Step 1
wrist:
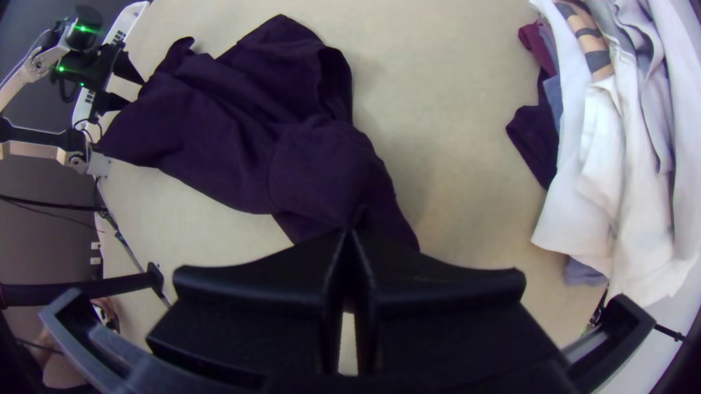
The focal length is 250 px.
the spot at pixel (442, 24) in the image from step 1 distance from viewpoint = 26.3 centimeters
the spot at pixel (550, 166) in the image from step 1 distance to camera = 20.1 centimeters
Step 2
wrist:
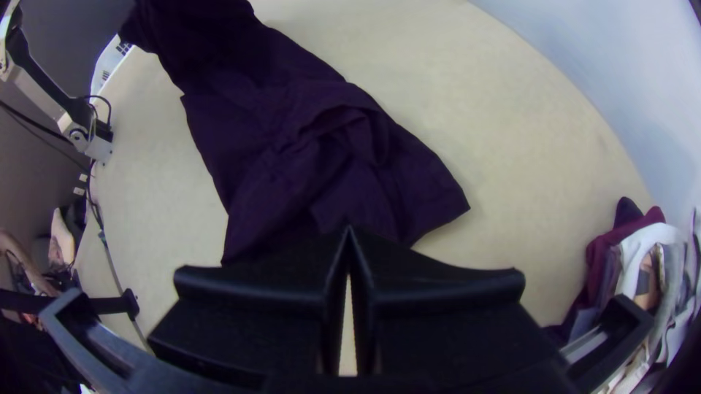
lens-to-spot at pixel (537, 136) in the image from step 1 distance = 20.7 centimeters
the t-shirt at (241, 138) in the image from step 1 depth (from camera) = 24.7 centimeters
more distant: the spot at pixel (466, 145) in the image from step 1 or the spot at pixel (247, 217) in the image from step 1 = the spot at pixel (247, 217) in the image from step 1
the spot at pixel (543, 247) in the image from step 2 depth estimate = 19.7 centimeters
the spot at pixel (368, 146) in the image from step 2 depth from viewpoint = 22.1 centimeters
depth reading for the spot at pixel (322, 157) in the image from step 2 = 21.9 centimeters
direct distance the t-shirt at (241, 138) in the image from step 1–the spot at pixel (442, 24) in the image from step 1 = 27.4 centimeters
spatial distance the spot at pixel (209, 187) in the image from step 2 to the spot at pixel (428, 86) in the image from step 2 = 28.9 centimeters
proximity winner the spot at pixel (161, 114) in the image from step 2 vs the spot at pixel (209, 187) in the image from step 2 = the spot at pixel (209, 187) in the image from step 2
